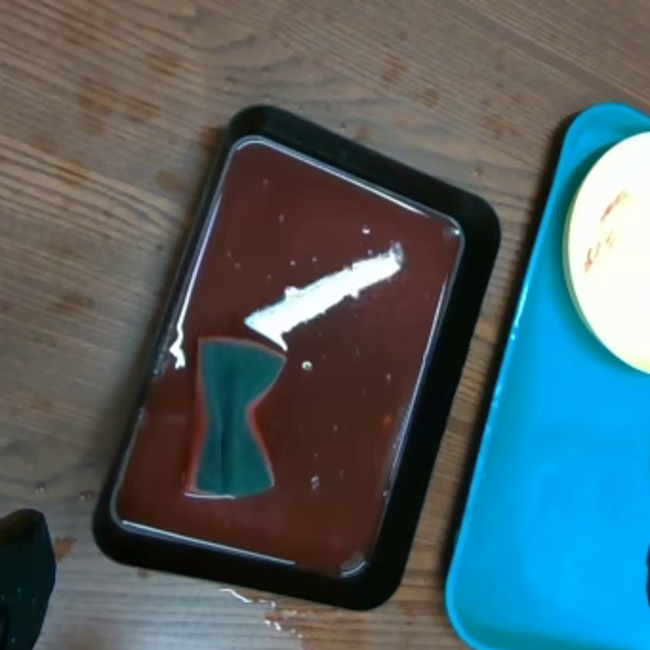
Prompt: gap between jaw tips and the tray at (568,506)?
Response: 418 mm

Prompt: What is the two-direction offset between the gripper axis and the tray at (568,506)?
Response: right 163 mm; down 256 mm

